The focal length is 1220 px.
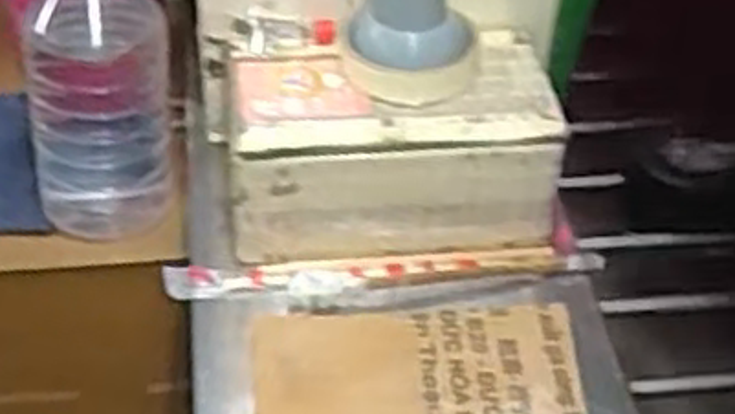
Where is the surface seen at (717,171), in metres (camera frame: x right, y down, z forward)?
(0.241, -0.025, 0.835)

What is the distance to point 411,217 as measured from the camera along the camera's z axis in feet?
2.414

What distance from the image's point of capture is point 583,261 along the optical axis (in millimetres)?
755

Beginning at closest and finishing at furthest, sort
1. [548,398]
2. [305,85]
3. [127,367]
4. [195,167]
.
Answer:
[548,398] < [305,85] < [195,167] < [127,367]

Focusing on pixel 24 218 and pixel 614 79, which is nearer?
pixel 24 218

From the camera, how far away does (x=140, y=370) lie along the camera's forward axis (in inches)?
37.02

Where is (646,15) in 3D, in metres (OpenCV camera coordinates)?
(0.269, -0.185, 1.173)

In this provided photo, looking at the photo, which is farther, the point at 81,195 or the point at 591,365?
the point at 81,195

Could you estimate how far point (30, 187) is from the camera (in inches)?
36.27

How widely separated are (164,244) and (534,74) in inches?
11.47

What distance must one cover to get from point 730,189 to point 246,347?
1.180ft

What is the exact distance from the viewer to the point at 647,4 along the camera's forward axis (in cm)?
117.5

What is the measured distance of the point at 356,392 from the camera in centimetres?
66.0

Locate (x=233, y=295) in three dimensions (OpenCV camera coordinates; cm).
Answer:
(-7.9, 5.2, 72.3)

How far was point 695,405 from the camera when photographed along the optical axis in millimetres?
815

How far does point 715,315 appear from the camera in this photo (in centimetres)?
79.1

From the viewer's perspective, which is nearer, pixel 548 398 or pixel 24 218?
pixel 548 398

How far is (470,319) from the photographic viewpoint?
70.9 cm

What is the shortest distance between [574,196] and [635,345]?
14.2 centimetres

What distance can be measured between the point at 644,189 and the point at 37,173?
433 millimetres

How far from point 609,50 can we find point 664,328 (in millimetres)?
313

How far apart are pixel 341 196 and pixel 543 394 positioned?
0.540 ft

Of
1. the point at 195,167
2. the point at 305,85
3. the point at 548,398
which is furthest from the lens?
the point at 195,167
